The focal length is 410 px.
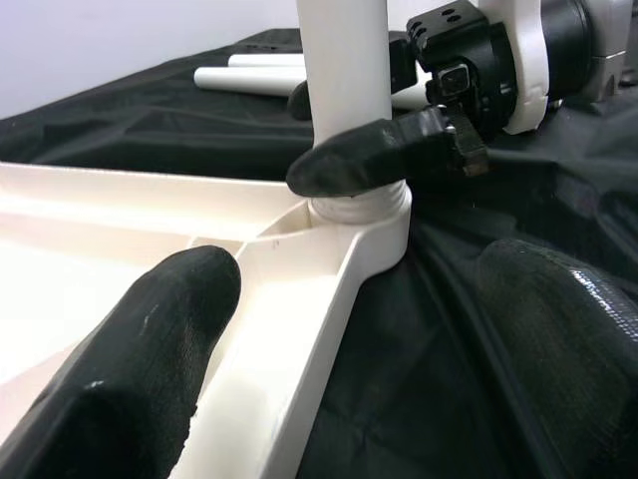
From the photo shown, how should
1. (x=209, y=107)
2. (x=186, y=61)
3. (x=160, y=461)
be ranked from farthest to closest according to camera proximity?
1. (x=186, y=61)
2. (x=209, y=107)
3. (x=160, y=461)

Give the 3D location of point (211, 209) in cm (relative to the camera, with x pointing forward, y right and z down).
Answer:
(25.0, -7.0, -1.8)

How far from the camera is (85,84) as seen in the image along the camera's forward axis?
1.664ft

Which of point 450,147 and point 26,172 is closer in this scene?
point 450,147

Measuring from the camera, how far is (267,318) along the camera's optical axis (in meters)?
0.19

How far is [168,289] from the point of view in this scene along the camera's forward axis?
71 millimetres

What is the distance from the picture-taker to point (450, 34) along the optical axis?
162mm

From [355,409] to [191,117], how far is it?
292mm

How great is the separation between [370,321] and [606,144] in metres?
0.22

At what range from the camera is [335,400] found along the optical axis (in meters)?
0.17

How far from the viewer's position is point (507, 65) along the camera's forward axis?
16.5 cm

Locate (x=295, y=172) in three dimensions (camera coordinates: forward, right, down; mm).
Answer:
(186, -13, -30)

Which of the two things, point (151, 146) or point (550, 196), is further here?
point (151, 146)

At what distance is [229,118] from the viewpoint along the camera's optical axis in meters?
0.40

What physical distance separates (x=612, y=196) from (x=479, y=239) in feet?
0.28

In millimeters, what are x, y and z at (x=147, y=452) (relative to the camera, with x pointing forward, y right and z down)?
(61, -27, 32)

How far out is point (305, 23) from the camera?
17.0 centimetres

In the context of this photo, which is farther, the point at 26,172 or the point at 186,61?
the point at 186,61

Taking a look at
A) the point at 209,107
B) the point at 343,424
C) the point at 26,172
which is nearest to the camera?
the point at 343,424

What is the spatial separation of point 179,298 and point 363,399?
0.392 ft

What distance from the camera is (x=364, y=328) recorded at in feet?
0.64

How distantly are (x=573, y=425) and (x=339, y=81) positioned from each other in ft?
0.49

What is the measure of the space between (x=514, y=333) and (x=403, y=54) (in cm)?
16.0
